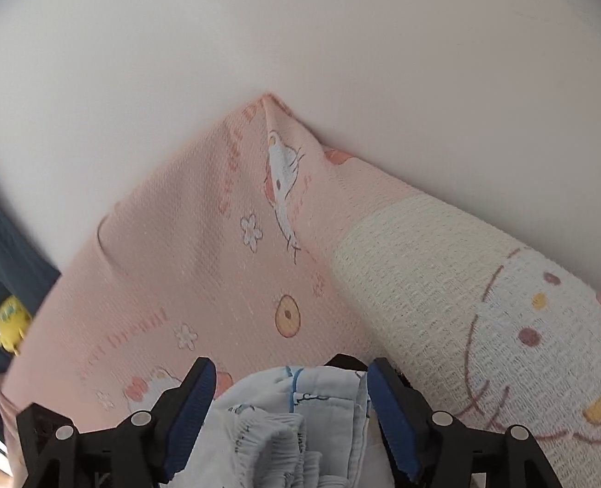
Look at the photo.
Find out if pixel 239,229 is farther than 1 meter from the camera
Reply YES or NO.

NO.

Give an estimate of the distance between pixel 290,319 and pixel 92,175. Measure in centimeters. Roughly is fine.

51 centimeters.

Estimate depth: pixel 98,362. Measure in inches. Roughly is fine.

20 inches.

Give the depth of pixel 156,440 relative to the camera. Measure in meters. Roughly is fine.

0.06 meters.

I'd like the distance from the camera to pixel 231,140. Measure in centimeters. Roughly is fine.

52 centimeters.

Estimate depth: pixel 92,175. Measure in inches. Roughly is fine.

18 inches.

